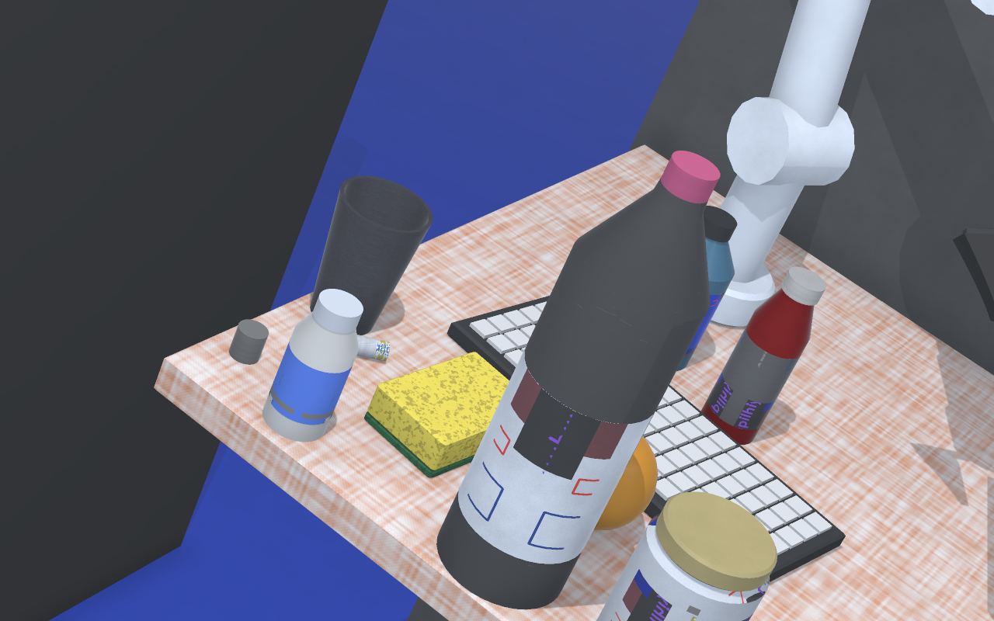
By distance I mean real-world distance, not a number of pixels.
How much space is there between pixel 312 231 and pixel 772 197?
159.6cm

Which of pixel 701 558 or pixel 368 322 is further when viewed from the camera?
pixel 368 322

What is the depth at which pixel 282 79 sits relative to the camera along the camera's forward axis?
6.329 ft

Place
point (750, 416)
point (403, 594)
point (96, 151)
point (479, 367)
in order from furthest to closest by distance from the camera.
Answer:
point (403, 594), point (96, 151), point (750, 416), point (479, 367)

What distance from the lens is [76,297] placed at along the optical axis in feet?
6.076

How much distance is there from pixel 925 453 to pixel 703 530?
46.5cm

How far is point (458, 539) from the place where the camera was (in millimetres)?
1240

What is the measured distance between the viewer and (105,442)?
207.3 cm

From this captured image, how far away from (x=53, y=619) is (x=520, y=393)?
3.915 ft

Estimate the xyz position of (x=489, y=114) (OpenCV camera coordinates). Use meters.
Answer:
(-0.014, -0.366, 3.680)

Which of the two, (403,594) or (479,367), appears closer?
(479,367)

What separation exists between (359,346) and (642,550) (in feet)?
0.988

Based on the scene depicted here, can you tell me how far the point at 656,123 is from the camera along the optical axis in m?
1.864

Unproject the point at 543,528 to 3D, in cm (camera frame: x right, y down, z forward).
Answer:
(2.8, 13.3, 120.8)

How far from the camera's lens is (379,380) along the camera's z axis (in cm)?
139.4

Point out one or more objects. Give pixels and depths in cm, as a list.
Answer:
- cylinder (248, 341): 134.1 cm
- jar (695, 564): 116.5 cm

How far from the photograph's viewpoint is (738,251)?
63.90 inches

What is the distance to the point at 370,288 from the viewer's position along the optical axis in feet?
4.588
